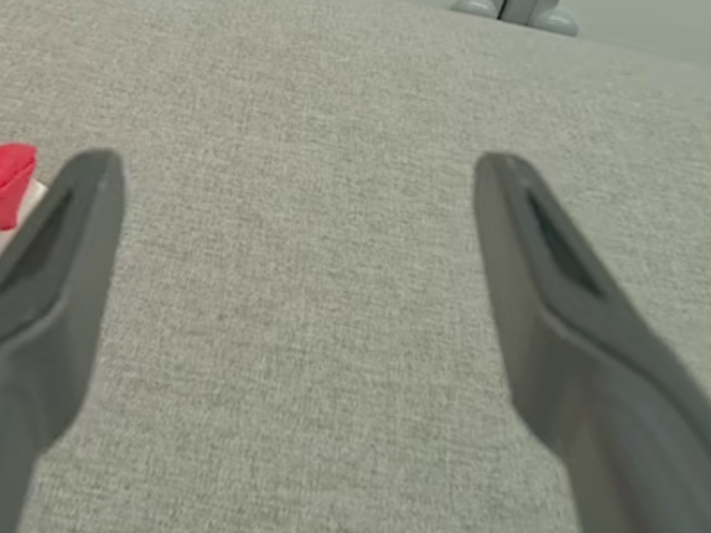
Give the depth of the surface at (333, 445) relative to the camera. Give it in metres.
Around 0.221 metres

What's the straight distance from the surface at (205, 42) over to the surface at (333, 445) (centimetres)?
Around 17.7 centimetres

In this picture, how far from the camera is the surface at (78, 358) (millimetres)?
Around 83 millimetres

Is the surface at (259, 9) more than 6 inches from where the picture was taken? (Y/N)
Y

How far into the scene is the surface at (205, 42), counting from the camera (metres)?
Around 0.329 metres

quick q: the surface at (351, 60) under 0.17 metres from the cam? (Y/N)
N

